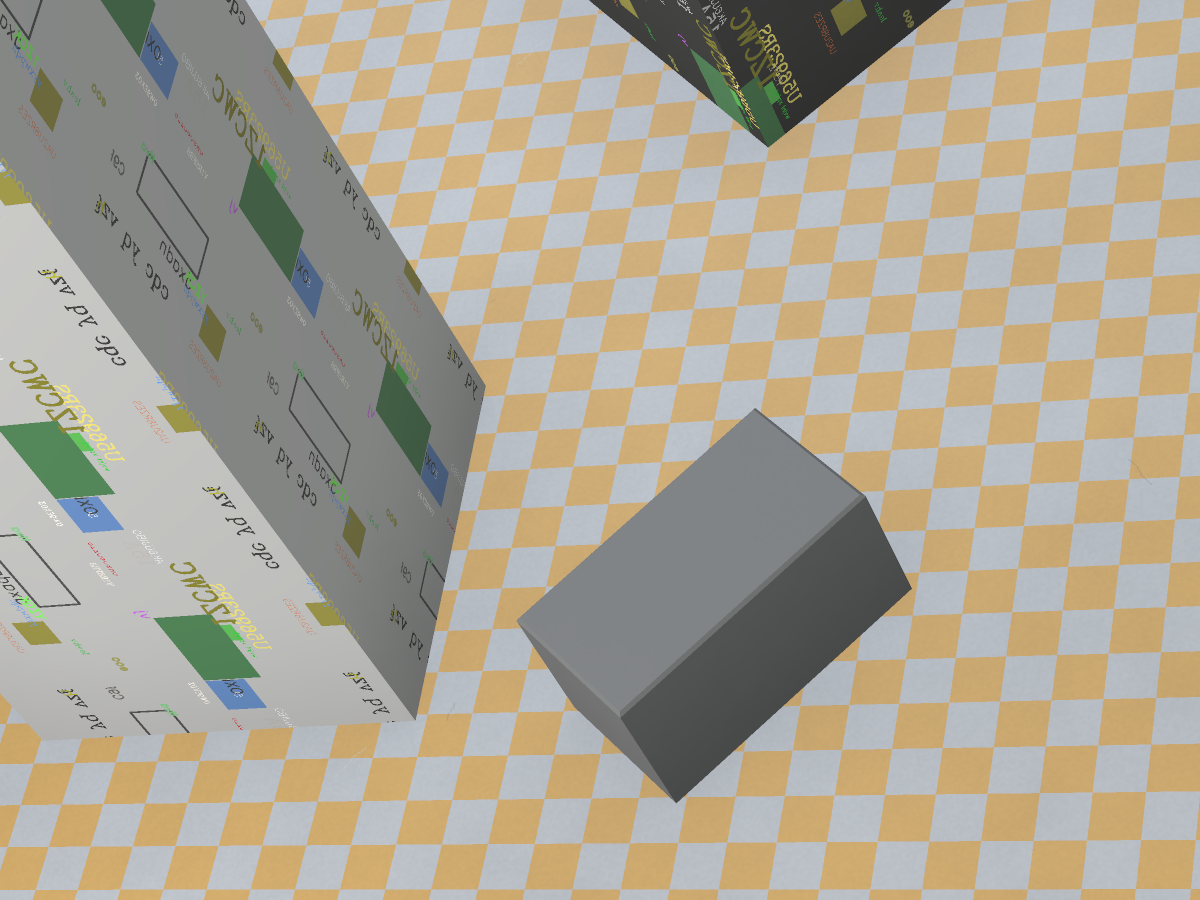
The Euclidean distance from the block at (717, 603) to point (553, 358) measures 3.7in.
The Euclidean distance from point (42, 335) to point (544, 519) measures 4.8in.
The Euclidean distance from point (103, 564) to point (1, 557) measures 0.7in.
